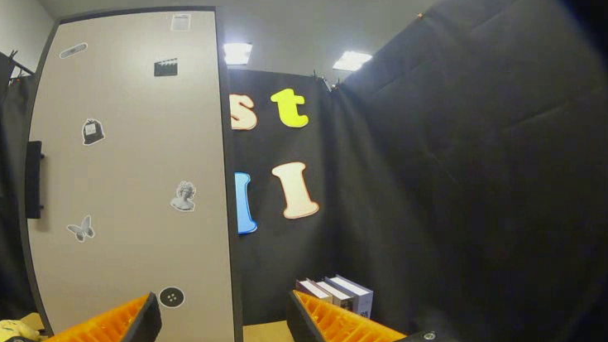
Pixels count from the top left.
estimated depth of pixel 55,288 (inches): 10.5
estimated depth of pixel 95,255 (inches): 12.4
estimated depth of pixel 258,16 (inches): 95.0
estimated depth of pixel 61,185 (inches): 11.9
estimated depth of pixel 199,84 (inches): 16.6
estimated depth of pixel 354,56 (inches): 126.5
